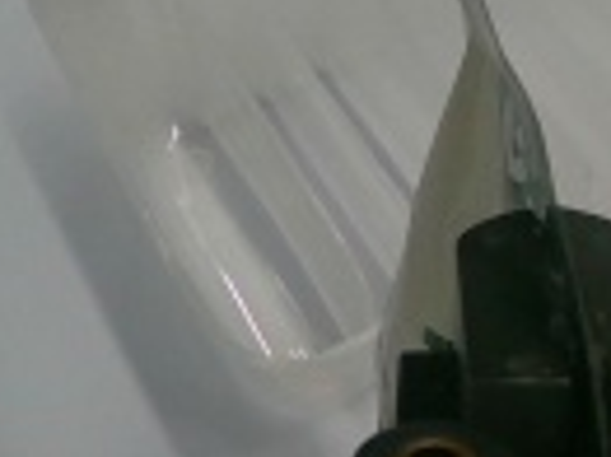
Prompt: Find the depth of the point at <165, 174>. Answer in centimeters.
Response: 37.5 cm

Prompt: Quick one: depth of the point at <137, 2>, in centimeters?
Response: 33.9 cm

Prompt: I need the depth offset of the point at <342, 226> relative to the point at <515, 282>, please. Answer in centimeters.
Response: 25.5 cm

Prompt: Compare the depth of the point at <6, 95> and the point at <324, 333>. Which is farther?
Response: the point at <6, 95>

